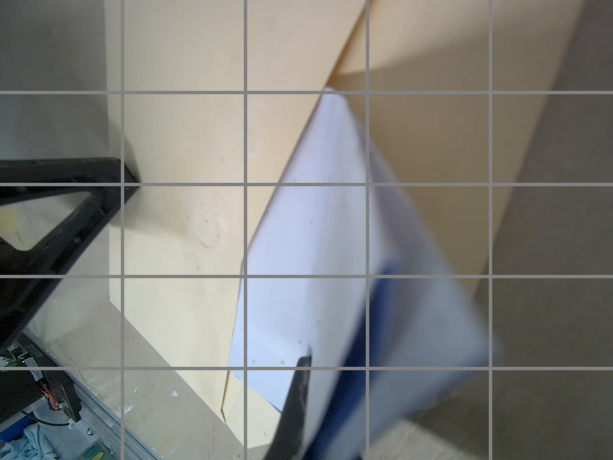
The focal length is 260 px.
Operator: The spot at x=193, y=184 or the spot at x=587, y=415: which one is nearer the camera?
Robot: spot at x=587, y=415
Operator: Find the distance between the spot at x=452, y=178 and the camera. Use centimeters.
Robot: 5.8
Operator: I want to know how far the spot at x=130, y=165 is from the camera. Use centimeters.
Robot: 11.9
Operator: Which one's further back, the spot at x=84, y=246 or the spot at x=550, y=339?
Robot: spot at x=84, y=246
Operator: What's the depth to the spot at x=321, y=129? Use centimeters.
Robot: 6.7
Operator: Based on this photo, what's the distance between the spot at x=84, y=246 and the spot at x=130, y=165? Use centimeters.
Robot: 3.8
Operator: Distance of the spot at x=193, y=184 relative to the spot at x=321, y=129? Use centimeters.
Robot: 5.8
